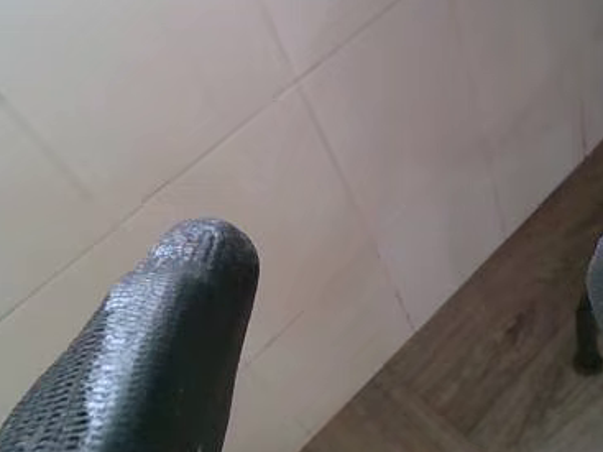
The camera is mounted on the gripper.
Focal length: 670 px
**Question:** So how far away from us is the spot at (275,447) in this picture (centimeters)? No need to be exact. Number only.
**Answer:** 83

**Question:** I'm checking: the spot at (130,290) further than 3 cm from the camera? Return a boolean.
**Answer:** True

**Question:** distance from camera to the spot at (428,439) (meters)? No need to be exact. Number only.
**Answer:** 0.82

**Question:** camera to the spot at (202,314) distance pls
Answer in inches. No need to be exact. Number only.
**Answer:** 3

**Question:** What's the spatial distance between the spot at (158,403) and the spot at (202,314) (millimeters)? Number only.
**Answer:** 15

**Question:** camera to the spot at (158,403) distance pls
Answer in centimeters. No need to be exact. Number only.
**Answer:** 7

